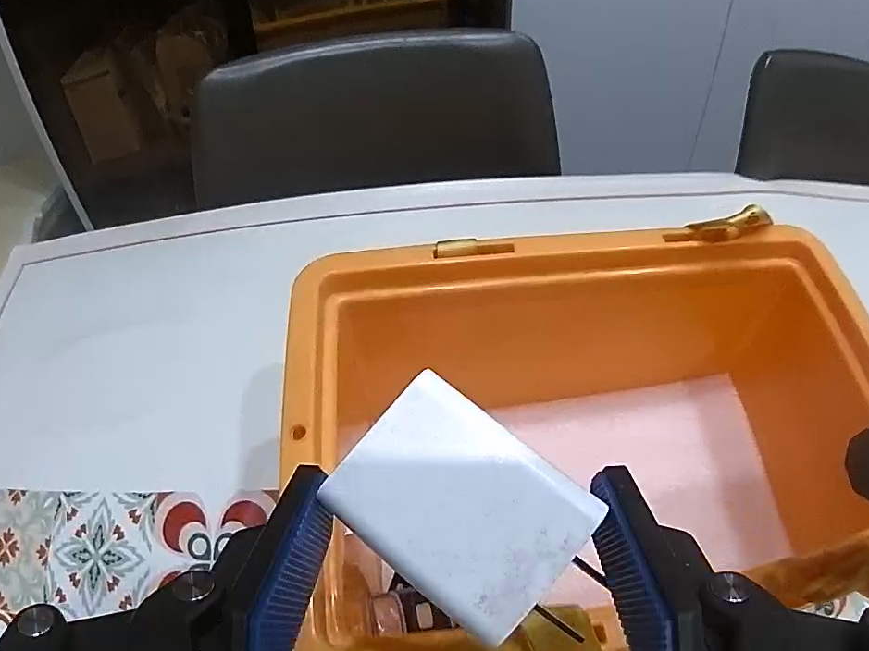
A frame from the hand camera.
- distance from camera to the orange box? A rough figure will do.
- Roughly 33 centimeters
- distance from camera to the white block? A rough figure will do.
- Roughly 10 centimeters
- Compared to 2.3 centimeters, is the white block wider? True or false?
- True
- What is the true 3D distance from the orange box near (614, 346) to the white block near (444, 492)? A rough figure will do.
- Roughly 25 centimeters
